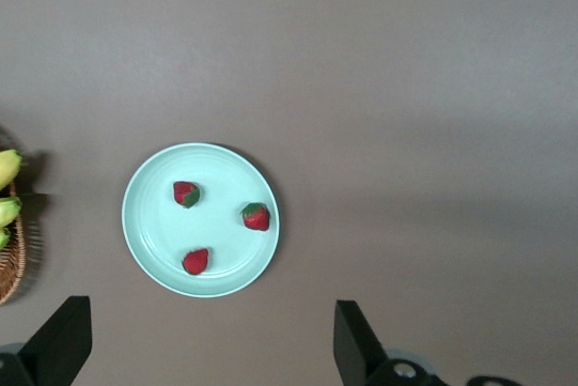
> Advance the TCP 30 inches along its approach direction: would it remain short of the pale mint plate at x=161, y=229? Answer in JSON.
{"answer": false}
> In this wrist-cam shot, is the red strawberry at x=255, y=215 right of the fingers? Answer in JSON.
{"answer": true}
> Measured only along the gripper's pointing direction, how far away from the fingertips is the red strawberry at x=255, y=215 in inches? Answer in JSON.
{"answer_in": 13.0}
> So is the pale mint plate left of the fingers, or right of them? Answer in JSON.
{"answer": "left"}
